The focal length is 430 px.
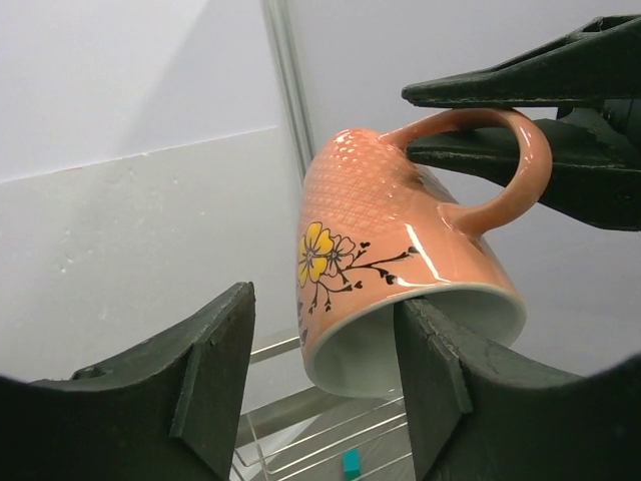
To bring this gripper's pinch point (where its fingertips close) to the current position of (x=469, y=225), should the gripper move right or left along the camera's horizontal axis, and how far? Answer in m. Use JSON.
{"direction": "right", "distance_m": 0.049}

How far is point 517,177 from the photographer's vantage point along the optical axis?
0.438 feet

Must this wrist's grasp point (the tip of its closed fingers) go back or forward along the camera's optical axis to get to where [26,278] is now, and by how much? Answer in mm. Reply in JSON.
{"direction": "forward", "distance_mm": 394}

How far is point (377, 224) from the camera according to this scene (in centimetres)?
14.5

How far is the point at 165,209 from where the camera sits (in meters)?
0.663

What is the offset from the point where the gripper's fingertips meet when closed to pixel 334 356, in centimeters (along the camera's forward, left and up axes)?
(1.1, -0.4, -2.4)

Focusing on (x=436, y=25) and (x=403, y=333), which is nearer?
(x=403, y=333)

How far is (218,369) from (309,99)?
78.3 centimetres

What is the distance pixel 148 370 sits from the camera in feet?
0.249

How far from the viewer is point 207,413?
0.291 ft

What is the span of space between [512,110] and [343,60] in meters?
0.659

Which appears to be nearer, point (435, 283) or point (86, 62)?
point (435, 283)

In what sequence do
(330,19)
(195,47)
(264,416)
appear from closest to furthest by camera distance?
(264,416) < (195,47) < (330,19)

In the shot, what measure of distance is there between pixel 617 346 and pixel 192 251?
2.096ft

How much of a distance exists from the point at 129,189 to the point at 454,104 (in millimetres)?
580

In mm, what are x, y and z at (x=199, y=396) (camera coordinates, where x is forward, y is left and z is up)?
(83, 23, -30)

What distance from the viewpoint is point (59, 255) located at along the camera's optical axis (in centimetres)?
56.9

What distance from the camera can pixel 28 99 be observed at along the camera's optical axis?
543 mm

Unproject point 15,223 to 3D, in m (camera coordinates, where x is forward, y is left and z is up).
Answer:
(0.537, 0.375, 0.020)

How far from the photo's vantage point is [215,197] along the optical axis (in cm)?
72.0

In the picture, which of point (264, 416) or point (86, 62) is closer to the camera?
point (264, 416)

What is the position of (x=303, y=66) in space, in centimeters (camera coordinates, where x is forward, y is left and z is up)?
(80.6, 3.0, 32.3)

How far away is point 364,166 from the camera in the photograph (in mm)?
164

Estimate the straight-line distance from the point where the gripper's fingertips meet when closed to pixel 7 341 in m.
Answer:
0.548

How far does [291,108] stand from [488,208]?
28.53 inches

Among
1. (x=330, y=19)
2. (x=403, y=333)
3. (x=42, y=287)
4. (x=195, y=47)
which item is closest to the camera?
(x=403, y=333)

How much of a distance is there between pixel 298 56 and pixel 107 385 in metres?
0.824
